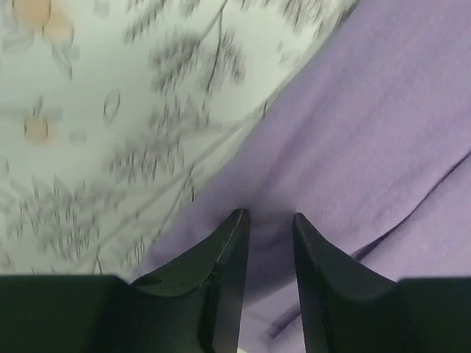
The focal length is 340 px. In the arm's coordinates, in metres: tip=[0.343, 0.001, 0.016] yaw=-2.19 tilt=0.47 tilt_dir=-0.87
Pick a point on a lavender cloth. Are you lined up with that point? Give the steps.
Lavender cloth: at (369, 146)
Where the gripper would land: (266, 213)
Error right in the picture ≈ 0.043 m
Error up in the picture ≈ 0.031 m
Picture right, in the arm's axes = (cos(yaw), sin(yaw)) = (cos(-2.19), sin(-2.19)) = (-0.580, -0.814)
Picture up, in the arm's axes = (-sin(yaw), cos(yaw)) = (0.814, -0.580)
Move = error right * picture right + error up * picture up = 0.043 * (-0.580, -0.814) + 0.031 * (0.814, -0.580) = (0.000, -0.053) m
Target = tip + move = (0.343, 0.001) + (0.000, -0.053) = (0.343, -0.052) m
Length of the move = sqrt(0.000^2 + (-0.053)^2) = 0.053 m
Lined up (within 0.02 m)? 0.053 >= 0.02, so no
